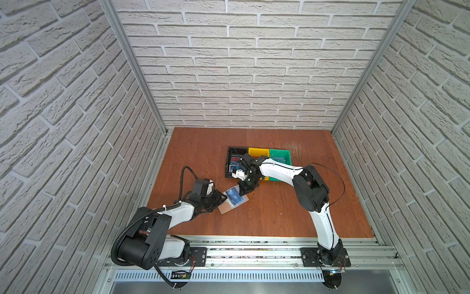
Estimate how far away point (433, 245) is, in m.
0.625
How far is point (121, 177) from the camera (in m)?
0.826
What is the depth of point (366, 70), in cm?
93.2
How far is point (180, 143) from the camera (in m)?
1.170
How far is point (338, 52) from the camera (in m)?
0.889
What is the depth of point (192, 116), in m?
1.191
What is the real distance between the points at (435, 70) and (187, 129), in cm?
124.3
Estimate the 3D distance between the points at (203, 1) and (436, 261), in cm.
129.7
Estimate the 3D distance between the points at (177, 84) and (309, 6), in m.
0.741
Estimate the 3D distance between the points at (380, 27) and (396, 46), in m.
0.111
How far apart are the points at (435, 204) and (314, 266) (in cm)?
48.7
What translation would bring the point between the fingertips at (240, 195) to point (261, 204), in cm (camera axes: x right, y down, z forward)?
10.7, 4.3, -1.7
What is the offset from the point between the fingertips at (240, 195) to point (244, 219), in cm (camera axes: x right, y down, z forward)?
2.0, 10.0, -6.4
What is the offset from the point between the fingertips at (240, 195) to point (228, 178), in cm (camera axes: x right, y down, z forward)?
-6.8, -7.8, 6.5
